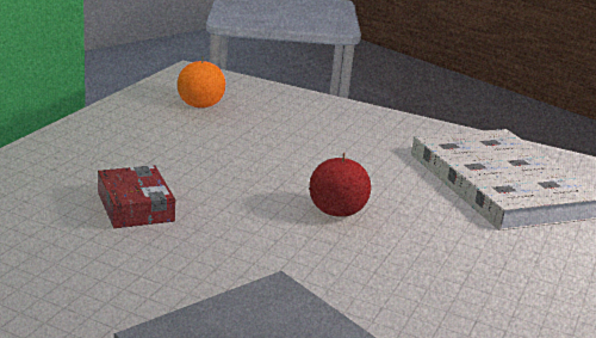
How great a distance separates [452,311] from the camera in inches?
31.72

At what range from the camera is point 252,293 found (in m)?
0.761

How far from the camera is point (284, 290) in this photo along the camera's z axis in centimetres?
76.9

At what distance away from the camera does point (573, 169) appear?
1.129 meters

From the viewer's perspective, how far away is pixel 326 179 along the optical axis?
36.20 inches

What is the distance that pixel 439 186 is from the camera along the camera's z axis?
1044 millimetres

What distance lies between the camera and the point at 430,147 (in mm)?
1084

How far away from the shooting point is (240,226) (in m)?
0.911
